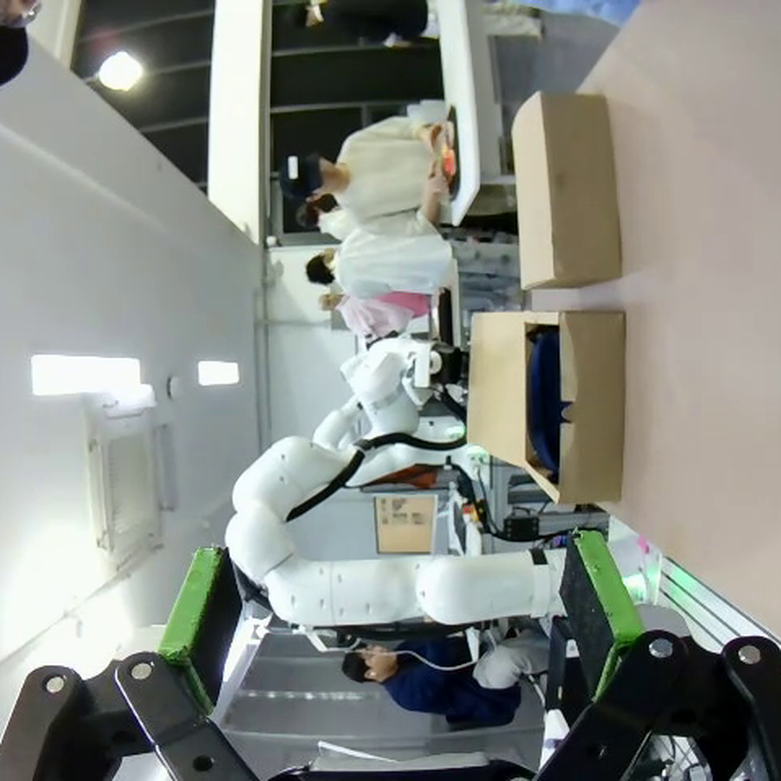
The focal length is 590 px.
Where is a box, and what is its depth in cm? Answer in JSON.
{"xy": [593, 337], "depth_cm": 68.0}
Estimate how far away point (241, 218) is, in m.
5.870
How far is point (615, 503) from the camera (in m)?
0.723
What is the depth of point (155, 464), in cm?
344.7
